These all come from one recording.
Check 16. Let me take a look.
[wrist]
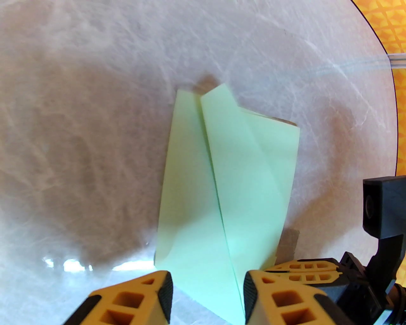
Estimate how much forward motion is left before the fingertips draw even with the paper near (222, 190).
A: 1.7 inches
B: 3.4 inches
A
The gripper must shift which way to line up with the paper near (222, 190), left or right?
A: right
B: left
A
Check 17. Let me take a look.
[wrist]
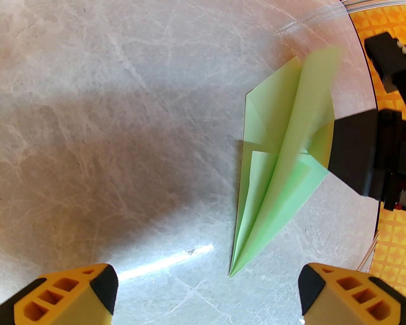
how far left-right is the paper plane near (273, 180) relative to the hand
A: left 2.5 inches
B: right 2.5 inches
B
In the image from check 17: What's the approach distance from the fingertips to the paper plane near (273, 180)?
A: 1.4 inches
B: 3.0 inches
B
